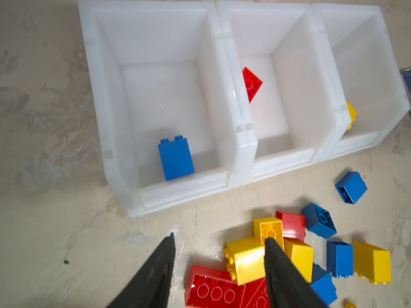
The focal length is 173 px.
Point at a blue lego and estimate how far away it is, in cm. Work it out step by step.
Location: (175, 158)
Edges: (161, 161), (190, 154)
Span in pixels = sqrt((190 - 161)^2 + (161 - 154)^2) = 30 px
Physical span: about 3.1 cm
Depth = focal length * physical span / span in pixels = 173 * 3.1 / 30 = 17.9 cm
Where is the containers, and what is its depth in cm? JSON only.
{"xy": [152, 200], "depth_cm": 17.3}
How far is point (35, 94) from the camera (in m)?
0.19
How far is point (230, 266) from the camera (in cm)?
21.1
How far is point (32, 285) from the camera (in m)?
0.17
